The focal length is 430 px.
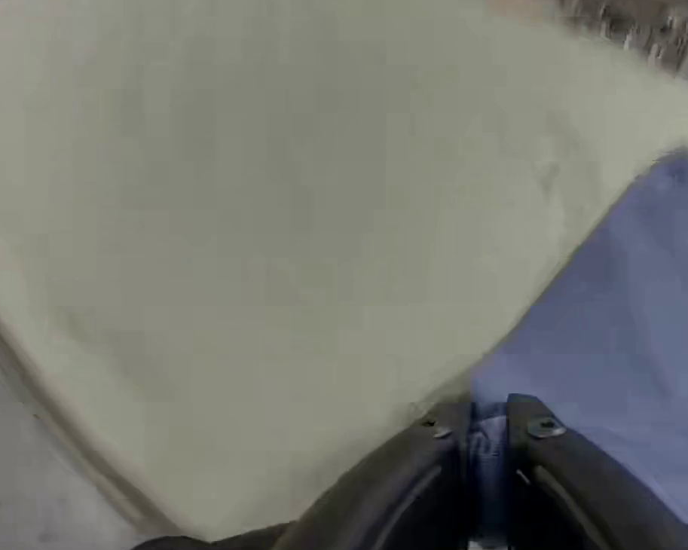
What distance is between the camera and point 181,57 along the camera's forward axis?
1.139ft

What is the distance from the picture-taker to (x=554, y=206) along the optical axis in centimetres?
27.6

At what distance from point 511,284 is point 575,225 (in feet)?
0.291

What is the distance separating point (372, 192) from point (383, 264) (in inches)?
2.29

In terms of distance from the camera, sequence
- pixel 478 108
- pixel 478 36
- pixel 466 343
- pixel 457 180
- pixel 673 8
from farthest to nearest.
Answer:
pixel 673 8
pixel 478 36
pixel 478 108
pixel 457 180
pixel 466 343

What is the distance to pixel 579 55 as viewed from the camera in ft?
2.045

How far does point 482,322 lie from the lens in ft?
0.669

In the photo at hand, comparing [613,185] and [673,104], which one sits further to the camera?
[673,104]

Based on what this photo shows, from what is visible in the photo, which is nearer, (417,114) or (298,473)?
(298,473)

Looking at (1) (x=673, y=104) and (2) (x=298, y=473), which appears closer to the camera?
(2) (x=298, y=473)

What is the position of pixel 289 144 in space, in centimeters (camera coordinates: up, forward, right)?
(8.5, 28.0, -3.9)

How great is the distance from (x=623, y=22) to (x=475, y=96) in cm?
106.1

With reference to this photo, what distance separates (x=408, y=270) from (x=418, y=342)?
0.043 m

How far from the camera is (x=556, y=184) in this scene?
0.967ft

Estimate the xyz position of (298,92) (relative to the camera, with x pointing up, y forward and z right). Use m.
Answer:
(0.143, 0.328, -0.042)

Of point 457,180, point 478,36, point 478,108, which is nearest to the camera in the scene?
point 457,180

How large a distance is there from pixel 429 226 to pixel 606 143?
26.9 centimetres

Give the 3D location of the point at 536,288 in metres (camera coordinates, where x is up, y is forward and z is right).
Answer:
(-0.010, 0.222, 0.105)

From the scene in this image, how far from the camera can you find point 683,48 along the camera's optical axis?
0.884 metres

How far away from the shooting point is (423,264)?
22.5 centimetres

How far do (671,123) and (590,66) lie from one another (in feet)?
0.615

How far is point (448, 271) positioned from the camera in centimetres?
22.4

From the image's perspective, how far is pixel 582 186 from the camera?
0.983 ft
